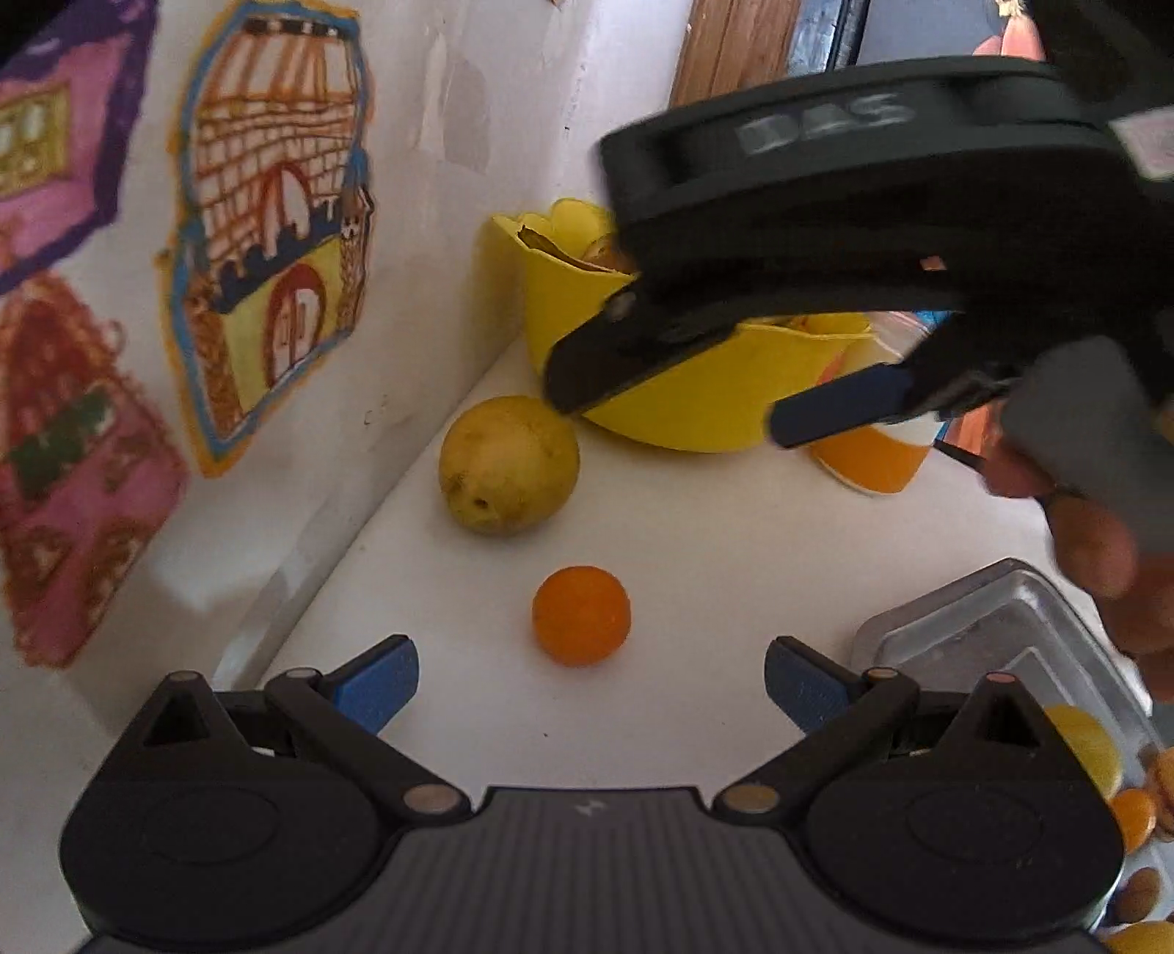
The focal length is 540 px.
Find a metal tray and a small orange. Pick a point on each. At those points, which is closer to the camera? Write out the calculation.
Metal tray: at (976, 646), depth ≈ 21.7 cm
Small orange: at (582, 615), depth ≈ 16.5 cm
Depths: 16.5 < 21.7
Answer: small orange
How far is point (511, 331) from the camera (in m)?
0.340
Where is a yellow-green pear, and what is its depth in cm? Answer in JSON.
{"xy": [508, 464], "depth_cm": 19.1}
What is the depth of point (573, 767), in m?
0.149
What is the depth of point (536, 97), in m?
0.241
